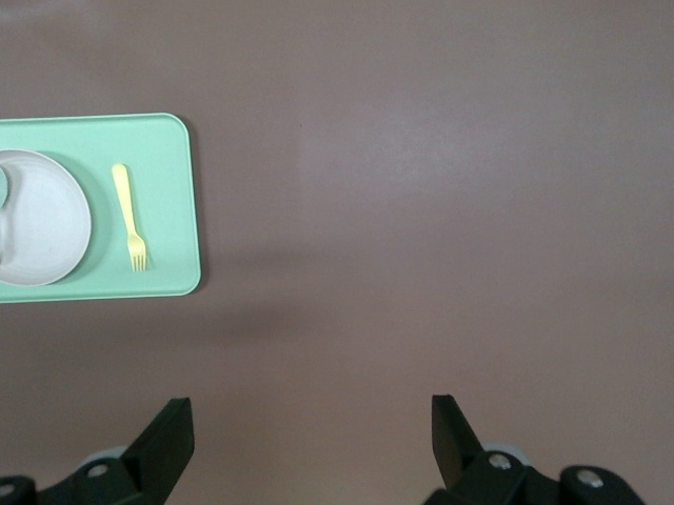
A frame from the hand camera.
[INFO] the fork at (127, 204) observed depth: 59 cm
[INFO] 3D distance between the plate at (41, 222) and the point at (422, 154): 57 cm
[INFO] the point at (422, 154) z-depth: 59 cm
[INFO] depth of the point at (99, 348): 63 cm
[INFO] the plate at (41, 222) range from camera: 60 cm
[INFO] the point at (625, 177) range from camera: 60 cm
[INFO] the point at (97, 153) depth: 59 cm
